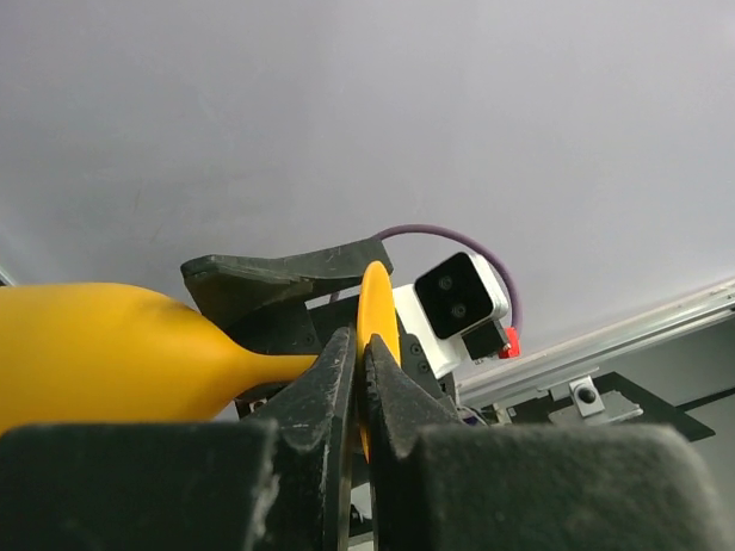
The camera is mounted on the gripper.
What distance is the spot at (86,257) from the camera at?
62.8 centimetres
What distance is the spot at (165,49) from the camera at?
50.3 centimetres
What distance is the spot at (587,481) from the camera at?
3.1 centimetres
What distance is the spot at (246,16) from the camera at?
48.8 centimetres
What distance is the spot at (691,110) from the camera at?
55.4 centimetres
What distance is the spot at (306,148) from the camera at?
56.1 centimetres
